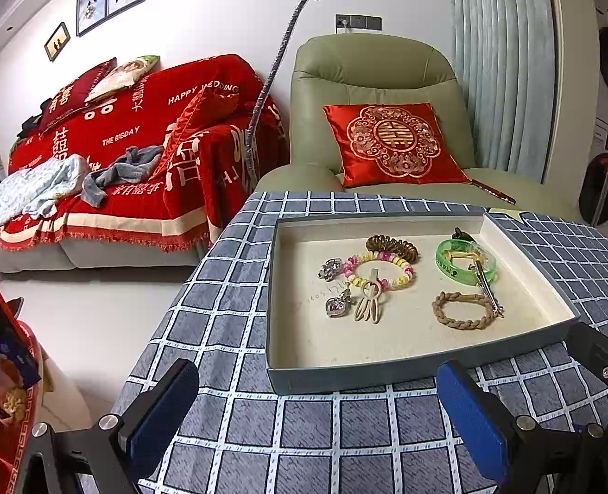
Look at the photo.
**Question:** Relative to the point at (471, 349), how far back does the point at (165, 186) sit? In centimetres, please.
**Answer:** 64.6

**Question:** camera to the point at (362, 236) distance pls
In centimetres, please.
**Answer:** 35.6

**Question:** What's the distance from my viewpoint to the point at (279, 231)? In centimetres, please.
**Answer:** 34.4

**Question:** Camera-to-point at (460, 149) range? In centimetres, please.
**Answer:** 100.5

